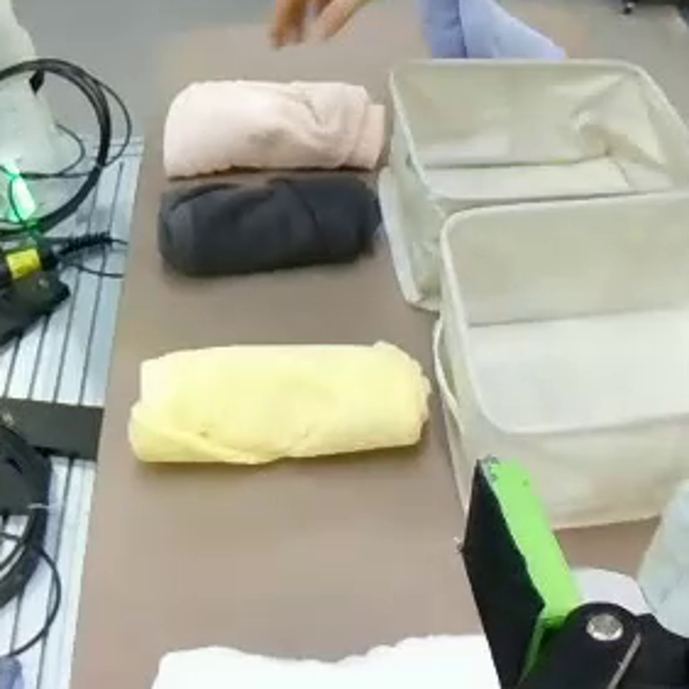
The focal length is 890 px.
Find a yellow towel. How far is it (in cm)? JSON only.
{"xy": [240, 404], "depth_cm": 65.2}
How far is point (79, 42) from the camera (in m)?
2.802
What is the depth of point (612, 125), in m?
0.848
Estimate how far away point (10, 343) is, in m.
0.968
